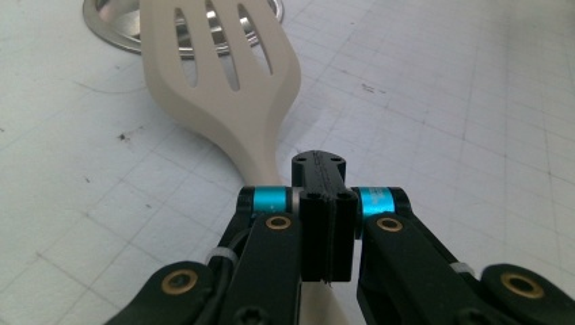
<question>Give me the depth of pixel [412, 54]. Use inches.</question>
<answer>roughly 8.8 inches</answer>
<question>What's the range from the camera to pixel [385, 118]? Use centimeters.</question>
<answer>roughly 17.6 centimeters</answer>
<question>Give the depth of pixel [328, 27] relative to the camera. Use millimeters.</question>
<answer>roughly 234 millimeters</answer>
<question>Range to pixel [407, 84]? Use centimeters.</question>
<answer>roughly 19.9 centimeters</answer>
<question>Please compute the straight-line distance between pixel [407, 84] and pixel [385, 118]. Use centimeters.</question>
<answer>roughly 4.2 centimeters</answer>
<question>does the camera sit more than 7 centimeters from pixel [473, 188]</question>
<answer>yep</answer>
